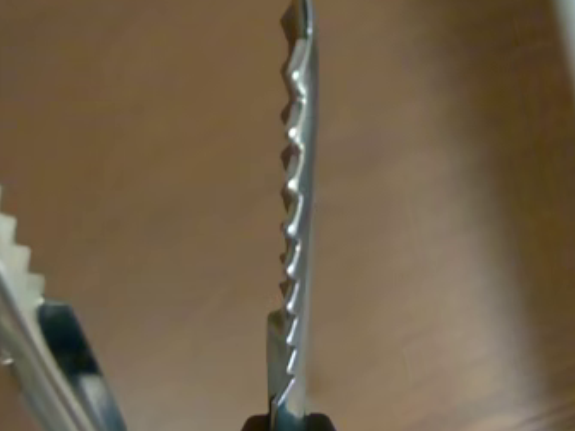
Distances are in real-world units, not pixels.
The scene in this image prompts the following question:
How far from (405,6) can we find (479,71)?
0.123ft

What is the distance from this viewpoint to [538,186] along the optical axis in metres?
0.22

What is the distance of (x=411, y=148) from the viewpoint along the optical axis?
8.62 inches

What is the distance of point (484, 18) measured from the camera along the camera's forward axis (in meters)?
0.21

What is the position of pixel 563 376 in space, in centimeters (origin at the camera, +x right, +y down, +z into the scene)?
(12.2, 7.1, 24.0)

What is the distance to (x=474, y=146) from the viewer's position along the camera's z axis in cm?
22.0

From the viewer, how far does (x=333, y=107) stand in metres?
0.21

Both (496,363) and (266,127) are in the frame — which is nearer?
(266,127)

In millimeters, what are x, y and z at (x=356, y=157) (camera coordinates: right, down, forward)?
(27, -22, 218)

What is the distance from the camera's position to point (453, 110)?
217 mm

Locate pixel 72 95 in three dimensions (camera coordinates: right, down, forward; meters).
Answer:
(-0.080, -0.044, 0.210)

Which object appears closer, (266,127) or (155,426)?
(266,127)

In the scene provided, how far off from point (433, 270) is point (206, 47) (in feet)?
0.41

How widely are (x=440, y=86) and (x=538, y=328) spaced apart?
0.365ft

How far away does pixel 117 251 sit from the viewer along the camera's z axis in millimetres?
221

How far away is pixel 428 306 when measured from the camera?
9.10 inches

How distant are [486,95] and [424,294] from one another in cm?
8.3

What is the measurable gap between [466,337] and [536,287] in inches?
1.42

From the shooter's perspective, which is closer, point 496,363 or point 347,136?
point 347,136

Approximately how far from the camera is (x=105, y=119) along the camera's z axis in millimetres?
212

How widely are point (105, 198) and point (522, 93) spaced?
16.6 centimetres
